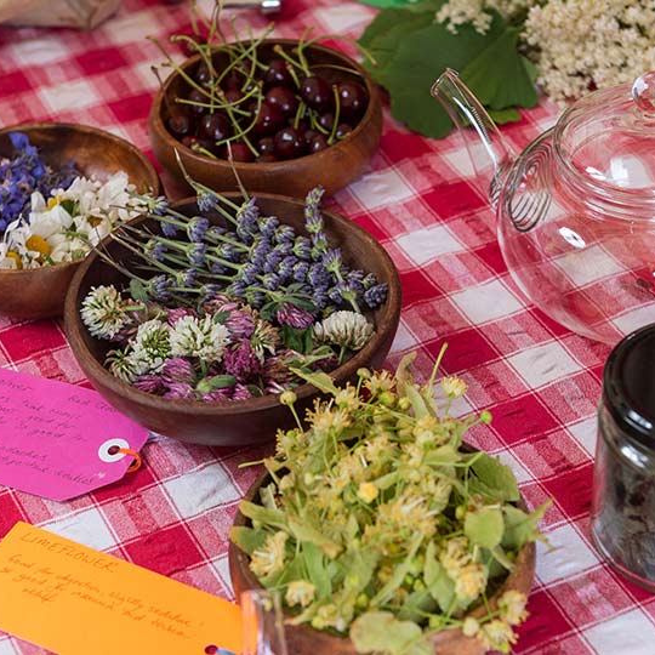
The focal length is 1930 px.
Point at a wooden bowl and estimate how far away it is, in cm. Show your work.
Position in the image: (234, 411)
Endpoints: (94, 382), (399, 290)
Size in the image = sqrt((399 - 94)^2 + (382 - 290)^2) = 319 px
Physical size ≈ 13.9 cm
Depth = focal length * physical size / size in the image = 1930 * 13.9 / 319 = 84.1 cm
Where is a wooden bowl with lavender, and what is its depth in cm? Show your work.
Position in the image: (229, 313)
Endpoints: (69, 342), (399, 282)
Size in the image = sqrt((399 - 69)^2 + (342 - 282)^2) = 335 px
Physical size ≈ 15.3 cm
Depth = focal length * physical size / size in the image = 1930 * 15.3 / 335 = 88.1 cm
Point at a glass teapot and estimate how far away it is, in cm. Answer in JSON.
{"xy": [643, 212], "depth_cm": 83.9}
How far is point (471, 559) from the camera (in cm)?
73.4
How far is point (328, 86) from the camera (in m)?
1.026
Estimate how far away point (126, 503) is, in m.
0.866
